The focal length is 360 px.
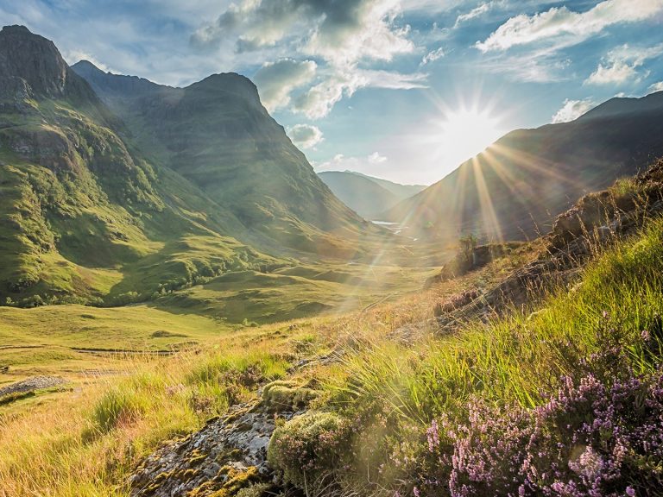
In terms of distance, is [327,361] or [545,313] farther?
[327,361]

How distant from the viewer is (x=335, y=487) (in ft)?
10.5

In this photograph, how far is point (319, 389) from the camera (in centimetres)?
495

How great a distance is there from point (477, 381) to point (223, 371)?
6570 millimetres

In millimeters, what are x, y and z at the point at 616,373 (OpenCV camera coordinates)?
(1853, 827, 2617)

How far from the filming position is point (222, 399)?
6.35 m

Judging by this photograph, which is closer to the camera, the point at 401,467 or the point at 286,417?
the point at 401,467

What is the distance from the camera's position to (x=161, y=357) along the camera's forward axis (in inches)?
499

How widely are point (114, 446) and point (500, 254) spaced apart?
27715 millimetres

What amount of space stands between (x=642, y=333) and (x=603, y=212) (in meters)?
13.2

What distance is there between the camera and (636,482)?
1843 millimetres

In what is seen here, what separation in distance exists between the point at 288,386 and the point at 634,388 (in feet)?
13.1

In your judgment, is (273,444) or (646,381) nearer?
(646,381)

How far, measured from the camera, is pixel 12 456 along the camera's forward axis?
210 inches

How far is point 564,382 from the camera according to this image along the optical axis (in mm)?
2689

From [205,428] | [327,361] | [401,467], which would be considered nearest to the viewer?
[401,467]

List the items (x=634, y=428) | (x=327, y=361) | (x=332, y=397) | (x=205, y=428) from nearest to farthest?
1. (x=634, y=428)
2. (x=332, y=397)
3. (x=205, y=428)
4. (x=327, y=361)

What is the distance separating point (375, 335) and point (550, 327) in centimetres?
364

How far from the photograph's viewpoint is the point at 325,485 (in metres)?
3.26

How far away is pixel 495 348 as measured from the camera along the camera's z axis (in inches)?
154

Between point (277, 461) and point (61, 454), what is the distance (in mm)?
3894

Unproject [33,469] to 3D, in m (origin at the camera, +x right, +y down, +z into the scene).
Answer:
(-4.39, 3.26, 4.77)

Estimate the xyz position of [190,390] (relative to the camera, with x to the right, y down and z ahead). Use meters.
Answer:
(-2.75, 2.75, 6.64)
